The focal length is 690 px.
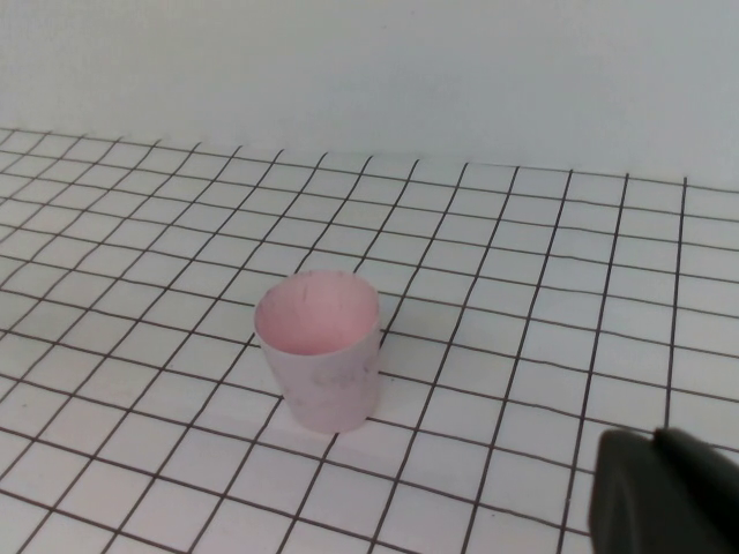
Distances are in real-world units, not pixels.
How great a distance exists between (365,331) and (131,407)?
183 mm

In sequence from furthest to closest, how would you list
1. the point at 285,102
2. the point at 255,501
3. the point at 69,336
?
the point at 285,102, the point at 69,336, the point at 255,501

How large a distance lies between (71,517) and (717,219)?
1.763 feet

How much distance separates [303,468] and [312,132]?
0.375 meters

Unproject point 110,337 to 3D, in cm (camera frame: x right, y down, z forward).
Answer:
(-19.2, 4.1, 53.8)

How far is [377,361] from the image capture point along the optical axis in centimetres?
42.2

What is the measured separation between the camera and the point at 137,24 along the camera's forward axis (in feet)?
2.184

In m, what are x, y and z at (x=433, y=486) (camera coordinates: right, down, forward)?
(0.045, 0.123, 0.423)

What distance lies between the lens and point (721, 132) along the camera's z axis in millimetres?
586

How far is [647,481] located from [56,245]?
62.5 cm

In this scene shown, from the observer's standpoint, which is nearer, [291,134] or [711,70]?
[711,70]

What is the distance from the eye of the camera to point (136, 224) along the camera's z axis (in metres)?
0.645

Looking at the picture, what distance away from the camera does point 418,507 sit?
1.355ft

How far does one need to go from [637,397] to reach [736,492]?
0.397m

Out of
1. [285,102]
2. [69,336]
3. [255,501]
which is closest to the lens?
[255,501]

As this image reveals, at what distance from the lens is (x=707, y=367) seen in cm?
47.5

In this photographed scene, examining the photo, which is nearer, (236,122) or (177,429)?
(177,429)

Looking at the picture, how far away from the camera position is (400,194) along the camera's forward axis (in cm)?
64.9

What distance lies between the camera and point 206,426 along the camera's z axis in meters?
0.467

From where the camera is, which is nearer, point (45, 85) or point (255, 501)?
point (255, 501)

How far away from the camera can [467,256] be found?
0.577 meters

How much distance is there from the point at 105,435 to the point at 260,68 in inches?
14.60

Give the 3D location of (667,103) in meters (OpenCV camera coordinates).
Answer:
(0.255, -0.150, 0.581)
